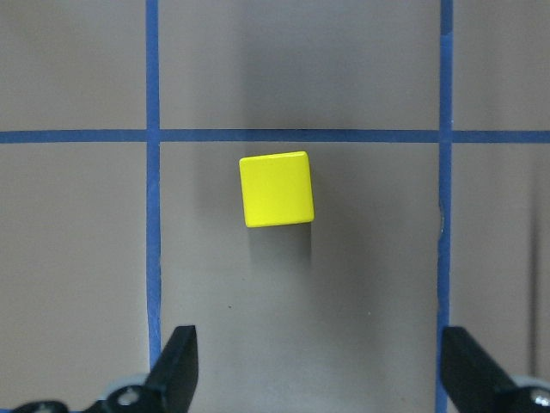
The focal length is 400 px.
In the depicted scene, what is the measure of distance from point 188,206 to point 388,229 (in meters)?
0.168

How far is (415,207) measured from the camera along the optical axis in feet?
1.093

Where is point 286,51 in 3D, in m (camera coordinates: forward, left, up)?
(0.329, -0.004, 0.126)

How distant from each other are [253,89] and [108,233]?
17.3 centimetres

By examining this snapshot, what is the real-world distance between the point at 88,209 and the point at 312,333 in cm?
21.7

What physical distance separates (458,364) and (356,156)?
0.227 m

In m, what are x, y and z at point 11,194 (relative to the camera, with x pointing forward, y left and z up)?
(0.342, 0.231, 0.009)

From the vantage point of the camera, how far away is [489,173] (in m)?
0.330

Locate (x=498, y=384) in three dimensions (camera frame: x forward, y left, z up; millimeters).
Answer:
(104, -56, -46)

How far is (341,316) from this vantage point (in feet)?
1.119

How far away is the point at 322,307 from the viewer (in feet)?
1.119

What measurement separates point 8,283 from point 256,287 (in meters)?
0.216

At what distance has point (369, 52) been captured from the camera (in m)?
0.327

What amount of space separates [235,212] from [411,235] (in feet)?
0.487

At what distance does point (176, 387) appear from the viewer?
118 millimetres

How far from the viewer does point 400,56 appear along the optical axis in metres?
0.327

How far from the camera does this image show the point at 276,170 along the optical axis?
284 millimetres

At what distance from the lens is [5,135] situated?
1.112 feet
